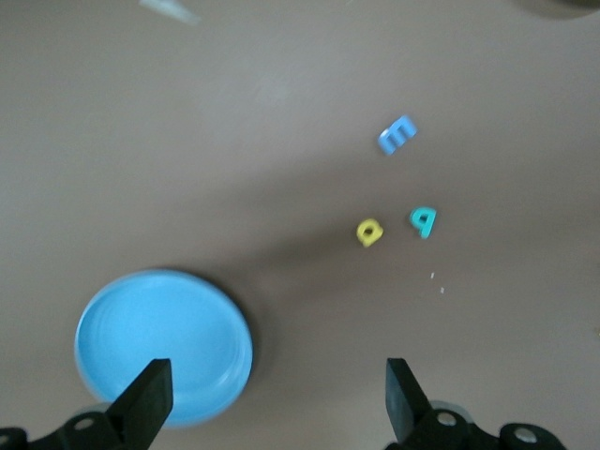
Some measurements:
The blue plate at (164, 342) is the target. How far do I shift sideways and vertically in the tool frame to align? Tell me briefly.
You'd move 6.1 inches to the left and 3.8 inches down.
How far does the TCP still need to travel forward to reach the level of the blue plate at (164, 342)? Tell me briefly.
About 10.2 inches.
